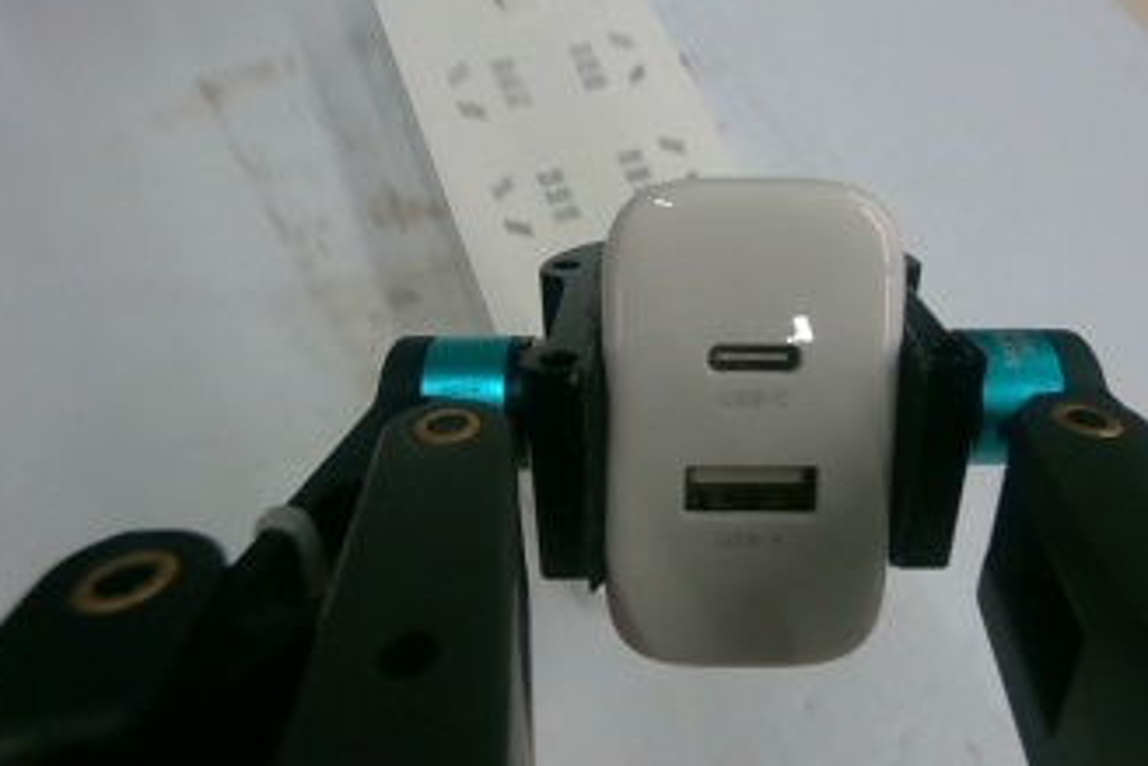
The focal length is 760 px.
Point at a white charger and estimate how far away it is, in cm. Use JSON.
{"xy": [750, 278], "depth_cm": 9.1}
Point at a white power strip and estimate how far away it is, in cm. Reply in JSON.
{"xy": [561, 110], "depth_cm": 23.1}
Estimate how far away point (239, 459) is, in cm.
20.5
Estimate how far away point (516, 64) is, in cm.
23.4
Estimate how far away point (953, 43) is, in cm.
31.5
